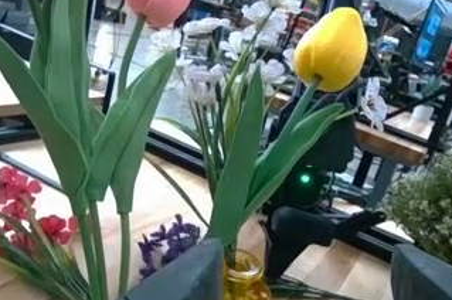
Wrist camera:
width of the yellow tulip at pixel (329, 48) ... 3.9 centimeters
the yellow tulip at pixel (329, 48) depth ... 21.3 centimeters
